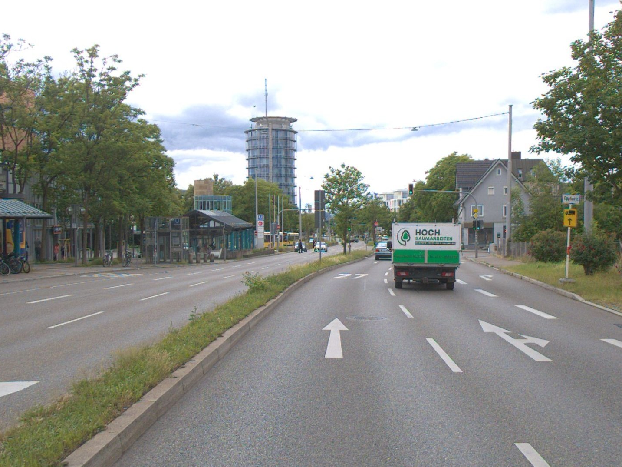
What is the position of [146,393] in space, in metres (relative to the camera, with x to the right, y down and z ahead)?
(-1.45, 1.35, 6.29)

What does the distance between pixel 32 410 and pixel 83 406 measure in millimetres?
1179

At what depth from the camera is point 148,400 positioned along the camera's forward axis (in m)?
6.12

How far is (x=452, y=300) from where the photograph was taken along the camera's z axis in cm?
1861

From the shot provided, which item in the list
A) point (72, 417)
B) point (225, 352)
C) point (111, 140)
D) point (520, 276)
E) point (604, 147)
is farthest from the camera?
point (111, 140)

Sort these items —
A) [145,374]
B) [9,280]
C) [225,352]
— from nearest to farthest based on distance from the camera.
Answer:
1. [145,374]
2. [225,352]
3. [9,280]

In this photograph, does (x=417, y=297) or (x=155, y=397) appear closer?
(x=155, y=397)

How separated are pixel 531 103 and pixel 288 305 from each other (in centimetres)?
1145

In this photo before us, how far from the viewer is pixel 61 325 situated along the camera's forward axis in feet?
46.6

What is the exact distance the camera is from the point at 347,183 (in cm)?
5691

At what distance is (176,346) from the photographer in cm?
861

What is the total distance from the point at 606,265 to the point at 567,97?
712cm

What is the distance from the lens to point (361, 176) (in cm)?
5728

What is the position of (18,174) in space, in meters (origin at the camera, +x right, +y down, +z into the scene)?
(-20.16, -3.87, 49.73)

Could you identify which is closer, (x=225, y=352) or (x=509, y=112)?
(x=225, y=352)

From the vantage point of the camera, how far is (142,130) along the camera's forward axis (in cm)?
5538

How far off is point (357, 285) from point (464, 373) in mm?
16273

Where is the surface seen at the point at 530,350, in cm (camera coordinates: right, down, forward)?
(321, 163, 1007)

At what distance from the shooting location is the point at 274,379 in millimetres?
7884

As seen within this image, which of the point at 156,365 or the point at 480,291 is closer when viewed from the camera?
the point at 156,365

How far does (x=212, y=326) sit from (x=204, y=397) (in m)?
3.29

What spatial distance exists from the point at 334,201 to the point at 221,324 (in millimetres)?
46313

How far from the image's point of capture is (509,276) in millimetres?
30557
